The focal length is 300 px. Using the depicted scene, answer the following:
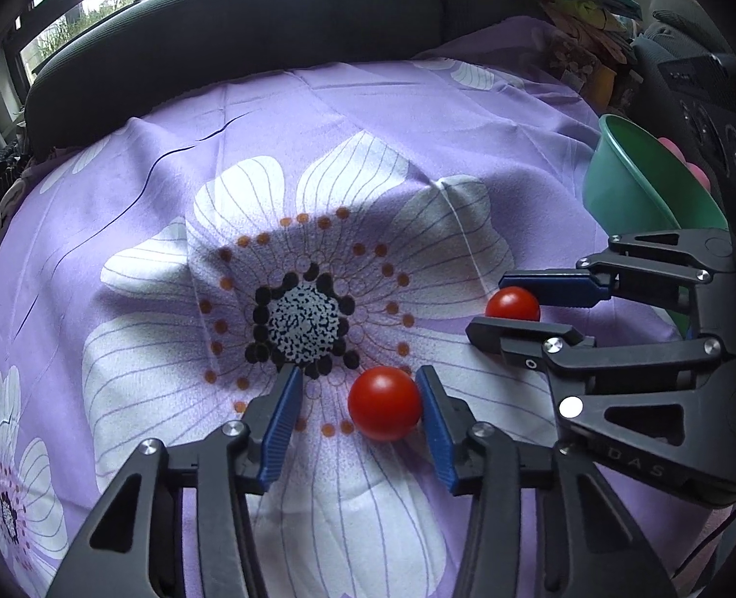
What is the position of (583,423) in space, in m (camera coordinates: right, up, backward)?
(0.059, -0.034, -0.060)

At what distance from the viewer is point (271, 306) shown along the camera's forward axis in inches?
4.62

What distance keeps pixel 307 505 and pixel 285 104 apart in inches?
12.05

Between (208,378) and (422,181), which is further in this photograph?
(422,181)

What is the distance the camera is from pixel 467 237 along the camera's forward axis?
14.2 centimetres

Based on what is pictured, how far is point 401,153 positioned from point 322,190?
0.06 meters

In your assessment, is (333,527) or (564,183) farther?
(564,183)

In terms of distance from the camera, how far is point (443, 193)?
0.14 metres

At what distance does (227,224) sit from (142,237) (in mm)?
80

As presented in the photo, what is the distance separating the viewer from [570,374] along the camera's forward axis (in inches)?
3.08

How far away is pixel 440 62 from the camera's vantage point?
0.33 metres

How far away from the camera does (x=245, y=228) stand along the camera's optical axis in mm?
123

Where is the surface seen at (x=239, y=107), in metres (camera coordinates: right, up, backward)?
(-0.131, 0.197, -0.237)

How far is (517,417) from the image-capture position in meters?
0.12

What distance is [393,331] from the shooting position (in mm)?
128

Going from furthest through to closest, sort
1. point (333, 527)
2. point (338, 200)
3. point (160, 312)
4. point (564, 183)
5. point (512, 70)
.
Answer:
point (512, 70)
point (564, 183)
point (338, 200)
point (160, 312)
point (333, 527)

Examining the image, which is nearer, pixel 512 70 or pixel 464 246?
pixel 464 246

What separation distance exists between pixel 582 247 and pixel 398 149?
0.13 metres

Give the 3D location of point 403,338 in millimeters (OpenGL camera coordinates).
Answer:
(16, -17, -128)

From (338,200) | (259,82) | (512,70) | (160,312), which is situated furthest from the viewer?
(512,70)

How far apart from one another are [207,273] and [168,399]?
0.06m

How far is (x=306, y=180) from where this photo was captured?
0.15 m

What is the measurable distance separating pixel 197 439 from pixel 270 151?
185 mm
